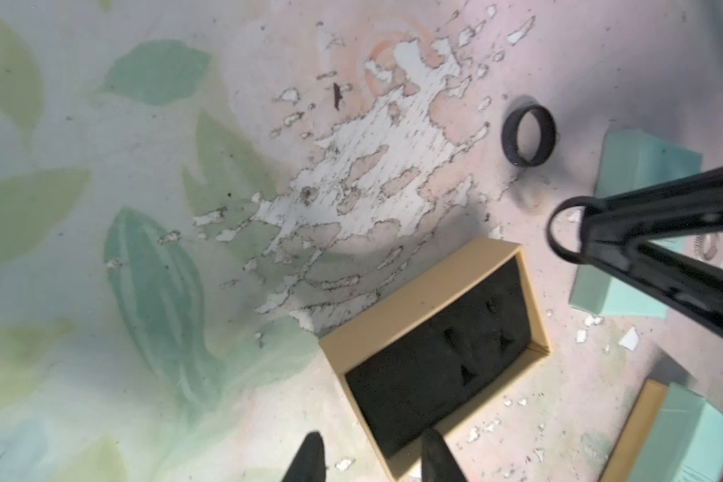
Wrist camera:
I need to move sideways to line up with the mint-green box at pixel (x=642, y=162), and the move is 12 centimeters right.
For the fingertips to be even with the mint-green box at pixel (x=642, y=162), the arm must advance 9 centimeters.
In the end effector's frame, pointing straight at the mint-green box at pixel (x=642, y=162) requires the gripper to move up.
